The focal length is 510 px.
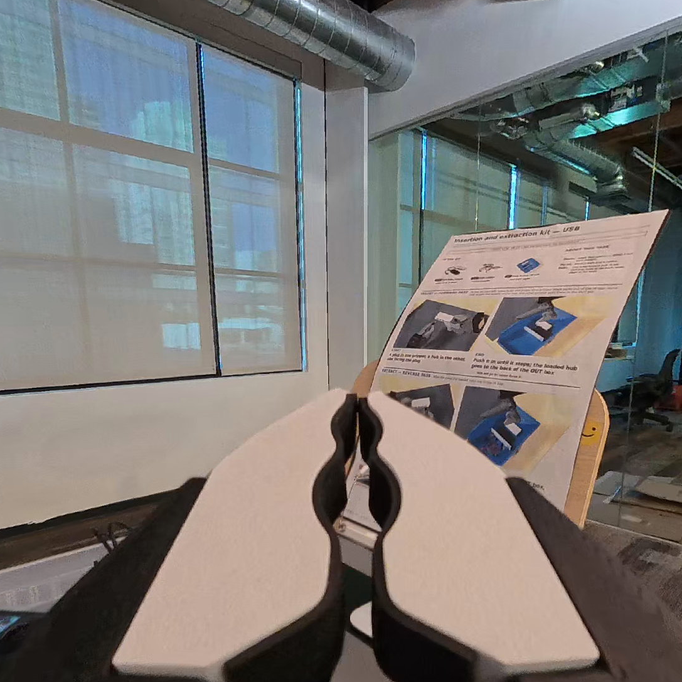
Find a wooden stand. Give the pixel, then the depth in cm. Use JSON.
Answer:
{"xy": [593, 446], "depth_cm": 43.7}

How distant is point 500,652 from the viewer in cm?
5.8

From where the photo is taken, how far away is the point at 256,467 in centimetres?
9.7

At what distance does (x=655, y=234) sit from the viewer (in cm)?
53.2

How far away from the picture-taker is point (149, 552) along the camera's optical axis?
3.03 inches

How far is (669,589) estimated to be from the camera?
6.256ft

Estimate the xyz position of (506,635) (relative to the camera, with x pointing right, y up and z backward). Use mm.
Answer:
(22, -40, -61)

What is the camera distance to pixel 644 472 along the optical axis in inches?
142.52

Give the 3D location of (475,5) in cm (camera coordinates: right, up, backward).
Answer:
(78.1, 180.7, -317.7)

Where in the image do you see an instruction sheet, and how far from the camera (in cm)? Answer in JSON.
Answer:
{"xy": [511, 335], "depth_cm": 55.4}

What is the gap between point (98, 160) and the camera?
306.8 cm

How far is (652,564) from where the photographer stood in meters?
2.117
